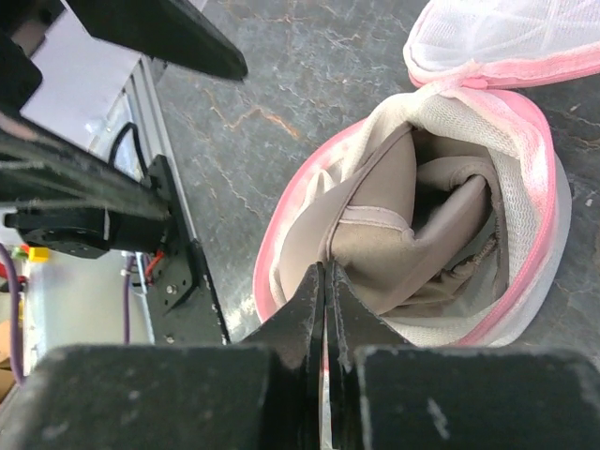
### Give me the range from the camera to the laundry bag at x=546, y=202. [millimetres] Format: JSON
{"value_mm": 124}

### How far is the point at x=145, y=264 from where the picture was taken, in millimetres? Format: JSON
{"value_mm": 520}

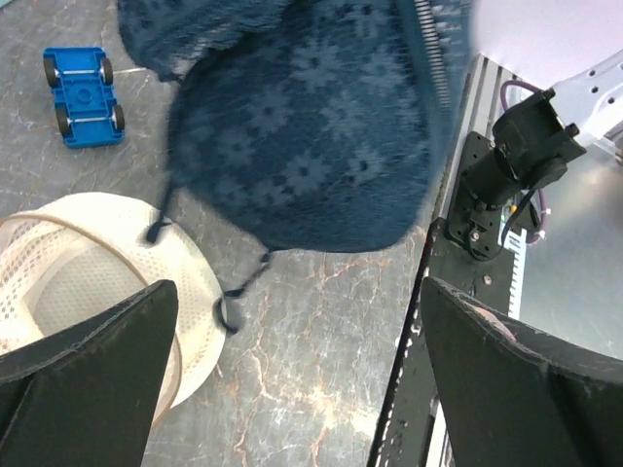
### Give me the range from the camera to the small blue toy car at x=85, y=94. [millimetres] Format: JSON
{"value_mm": 399}

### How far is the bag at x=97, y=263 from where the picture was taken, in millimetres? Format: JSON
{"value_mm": 359}

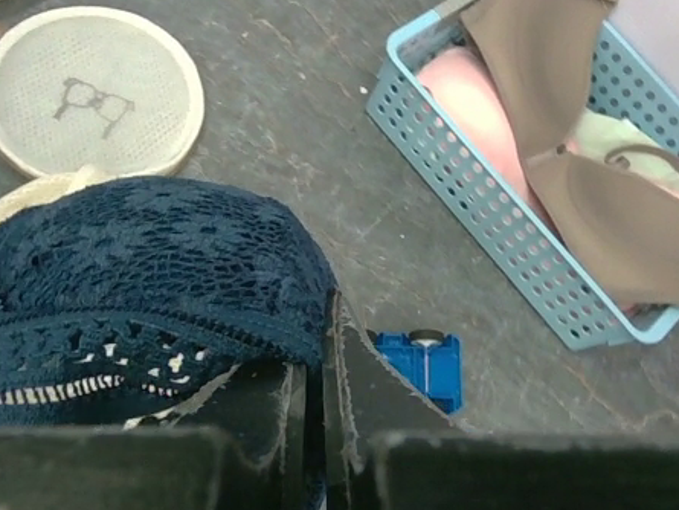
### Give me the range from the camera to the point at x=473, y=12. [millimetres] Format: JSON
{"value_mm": 525}

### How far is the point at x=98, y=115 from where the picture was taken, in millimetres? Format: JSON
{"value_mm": 487}

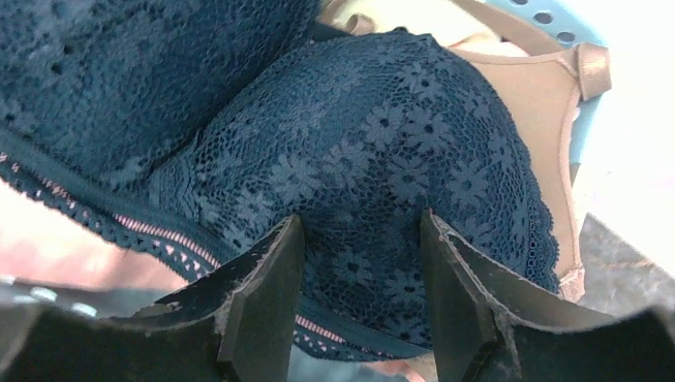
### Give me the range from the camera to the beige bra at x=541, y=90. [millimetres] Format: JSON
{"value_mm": 191}

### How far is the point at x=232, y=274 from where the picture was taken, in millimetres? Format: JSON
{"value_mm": 96}

